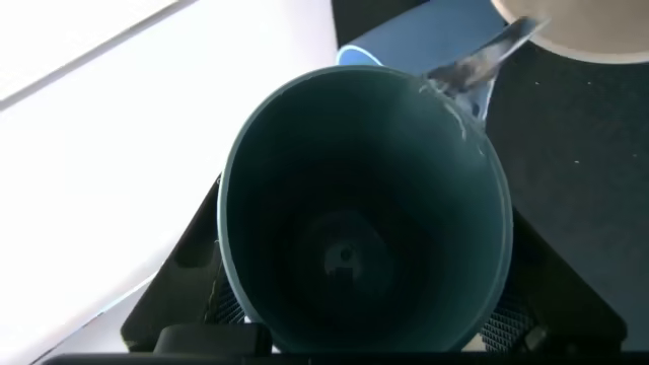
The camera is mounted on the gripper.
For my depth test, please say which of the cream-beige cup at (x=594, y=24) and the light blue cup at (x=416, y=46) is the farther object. light blue cup
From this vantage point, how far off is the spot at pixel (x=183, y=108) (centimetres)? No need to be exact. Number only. 47
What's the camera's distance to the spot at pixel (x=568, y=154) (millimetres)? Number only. 236
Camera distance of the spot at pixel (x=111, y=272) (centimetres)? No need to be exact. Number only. 65
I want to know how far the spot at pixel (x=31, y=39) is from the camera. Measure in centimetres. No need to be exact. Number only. 37
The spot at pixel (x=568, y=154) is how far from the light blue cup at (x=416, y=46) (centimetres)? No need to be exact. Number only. 14
